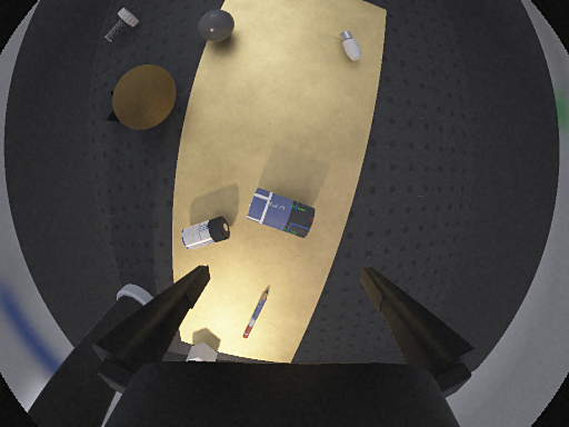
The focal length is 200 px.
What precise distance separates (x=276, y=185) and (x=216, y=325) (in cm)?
23.3

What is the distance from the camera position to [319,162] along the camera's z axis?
8.12 inches

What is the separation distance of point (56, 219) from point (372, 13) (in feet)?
8.31

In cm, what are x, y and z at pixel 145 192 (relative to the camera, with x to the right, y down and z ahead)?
(-17.7, -2.6, 21.4)

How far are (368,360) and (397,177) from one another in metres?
2.07

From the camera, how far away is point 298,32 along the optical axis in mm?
163

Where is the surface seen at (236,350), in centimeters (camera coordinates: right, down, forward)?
(-8.4, 23.8, 28.9)

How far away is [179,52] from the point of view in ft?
0.55

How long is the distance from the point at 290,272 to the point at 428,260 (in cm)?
21.0

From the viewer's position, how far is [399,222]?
0.23 metres

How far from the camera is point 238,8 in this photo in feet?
0.49

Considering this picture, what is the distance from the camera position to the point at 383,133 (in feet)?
0.65

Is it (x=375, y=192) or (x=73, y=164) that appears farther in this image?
(x=73, y=164)

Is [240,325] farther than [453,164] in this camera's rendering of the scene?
Yes

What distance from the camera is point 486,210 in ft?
3.54

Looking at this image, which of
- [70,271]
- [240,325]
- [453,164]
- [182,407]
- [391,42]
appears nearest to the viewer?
[182,407]

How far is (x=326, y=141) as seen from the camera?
0.20 meters
